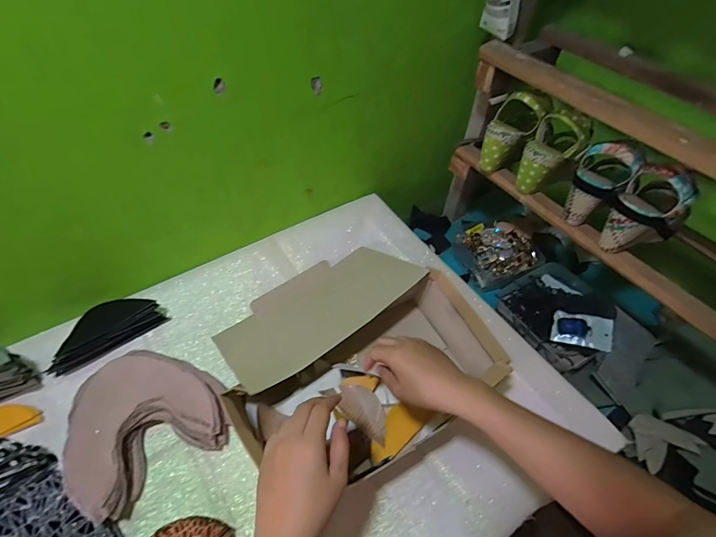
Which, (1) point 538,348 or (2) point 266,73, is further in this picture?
(1) point 538,348

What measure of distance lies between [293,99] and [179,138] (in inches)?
6.91

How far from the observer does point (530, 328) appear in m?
0.723

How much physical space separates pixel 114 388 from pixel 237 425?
0.205 metres

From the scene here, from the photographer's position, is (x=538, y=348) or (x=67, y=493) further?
(x=538, y=348)

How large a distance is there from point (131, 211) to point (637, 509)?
66.7cm

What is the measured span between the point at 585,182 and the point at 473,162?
23.2cm

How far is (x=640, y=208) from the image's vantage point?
1.785 feet

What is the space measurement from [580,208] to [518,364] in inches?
10.67

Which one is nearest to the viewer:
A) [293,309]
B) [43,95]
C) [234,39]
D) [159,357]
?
[43,95]

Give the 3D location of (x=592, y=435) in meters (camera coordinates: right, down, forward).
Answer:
(0.329, 0.234, 0.533)

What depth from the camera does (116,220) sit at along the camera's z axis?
550 millimetres

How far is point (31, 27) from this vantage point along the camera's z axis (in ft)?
1.273

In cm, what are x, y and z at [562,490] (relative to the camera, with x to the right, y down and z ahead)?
(17.9, 19.4, 33.3)

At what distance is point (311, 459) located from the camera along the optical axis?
31.9 centimetres

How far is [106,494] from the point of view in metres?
0.434

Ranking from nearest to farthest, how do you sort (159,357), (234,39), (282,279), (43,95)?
(43,95)
(234,39)
(159,357)
(282,279)

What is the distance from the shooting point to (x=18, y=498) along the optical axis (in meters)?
0.443

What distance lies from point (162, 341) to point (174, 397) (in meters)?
0.126

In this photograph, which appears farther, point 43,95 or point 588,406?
point 588,406

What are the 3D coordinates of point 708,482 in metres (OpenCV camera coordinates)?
(0.556, 0.340, 0.604)

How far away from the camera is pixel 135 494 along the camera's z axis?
469 mm

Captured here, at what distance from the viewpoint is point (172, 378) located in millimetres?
530
